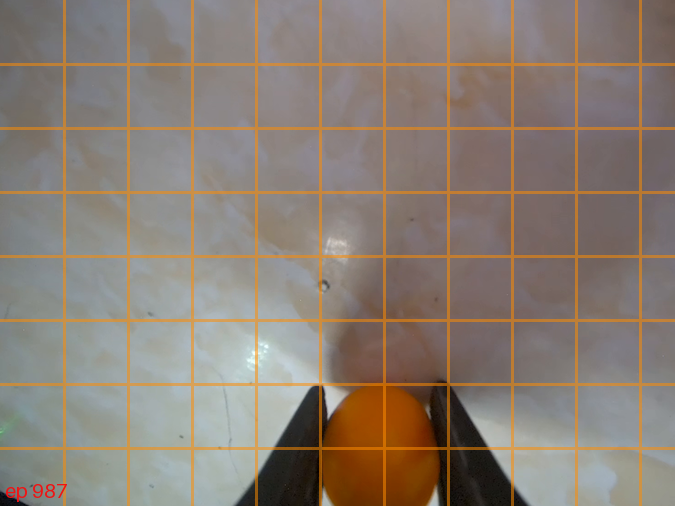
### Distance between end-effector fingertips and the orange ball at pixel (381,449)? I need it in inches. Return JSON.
{"result_in": 0.8}

